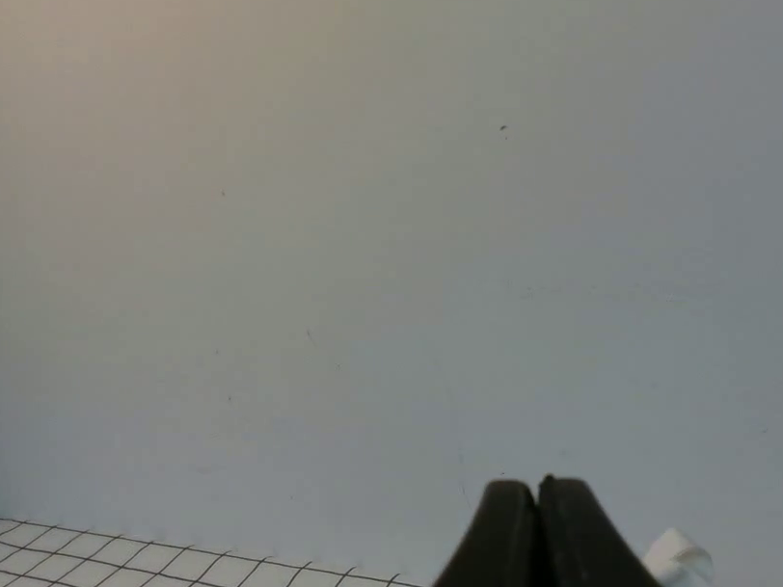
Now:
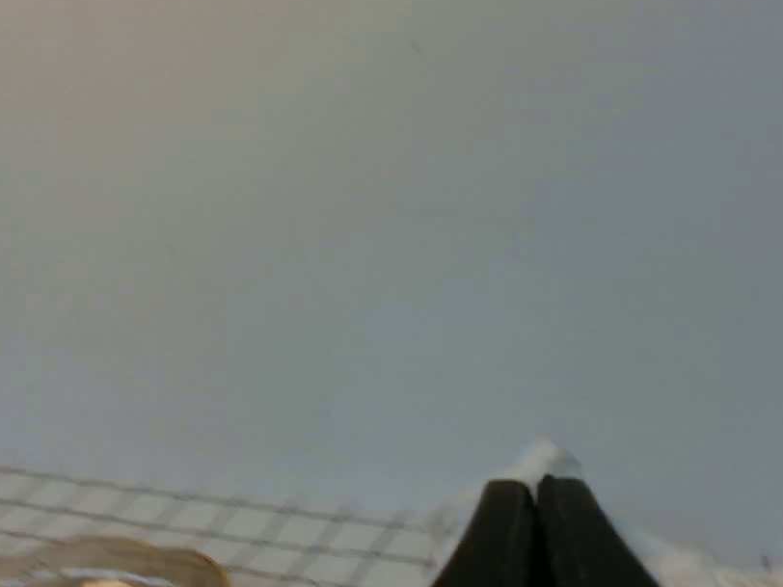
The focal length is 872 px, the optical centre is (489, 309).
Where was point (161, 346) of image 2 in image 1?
[317, 436]
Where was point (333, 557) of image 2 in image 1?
out of view
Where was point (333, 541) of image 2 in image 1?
out of view
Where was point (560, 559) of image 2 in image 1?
on the gripper
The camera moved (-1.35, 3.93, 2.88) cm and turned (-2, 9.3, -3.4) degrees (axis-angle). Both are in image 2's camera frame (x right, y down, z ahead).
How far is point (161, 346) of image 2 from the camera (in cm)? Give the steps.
In image 1: (317, 436)
Lens distortion: small
Corrected for the turn = (317, 436) rotated by (2, -9.3, 3.4) degrees = (158, 395)
Disparity in y = 395 − 346 = 49 px
Pixels from centre = 395 − 309 = 86 px
Depth = (focal length × move down − pixels from centre × move ahead) ÷ disparity = (872 × 3.93 − 86 × 2.88) ÷ 49 = (3426.96 − 247.68) ÷ 49 = 3179.28 ÷ 49 = 64.9 cm
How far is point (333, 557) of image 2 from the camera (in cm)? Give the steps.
In image 1: out of view, so can't triangulate
Estimated depth ≈ 60.3 cm
